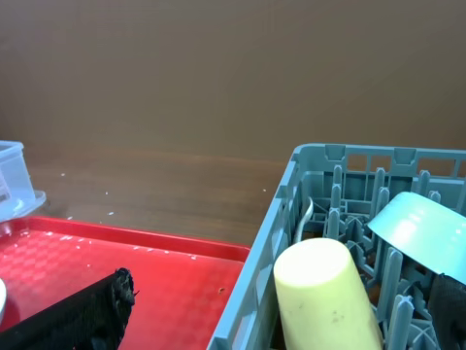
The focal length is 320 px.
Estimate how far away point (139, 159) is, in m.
0.691
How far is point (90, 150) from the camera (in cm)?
75.6
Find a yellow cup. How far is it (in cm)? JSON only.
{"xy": [329, 322], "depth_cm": 20.6}
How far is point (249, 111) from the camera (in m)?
0.640
